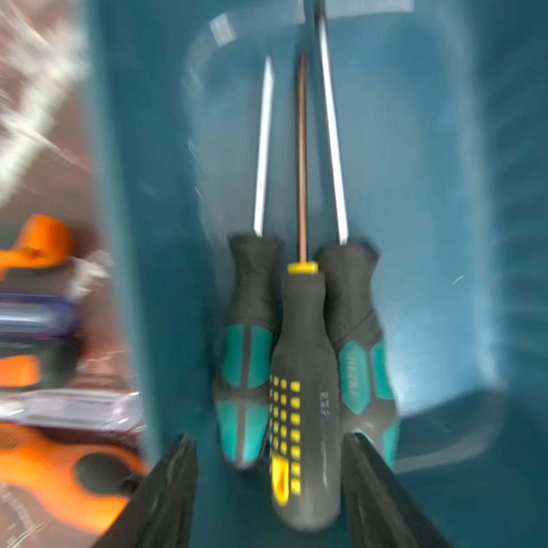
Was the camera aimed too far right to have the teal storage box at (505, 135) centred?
no
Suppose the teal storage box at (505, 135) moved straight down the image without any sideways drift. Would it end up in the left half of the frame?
no
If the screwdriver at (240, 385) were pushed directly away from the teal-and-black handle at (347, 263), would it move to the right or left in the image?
left
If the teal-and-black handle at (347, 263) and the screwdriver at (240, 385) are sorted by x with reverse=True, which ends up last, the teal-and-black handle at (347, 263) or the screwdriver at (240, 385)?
the screwdriver
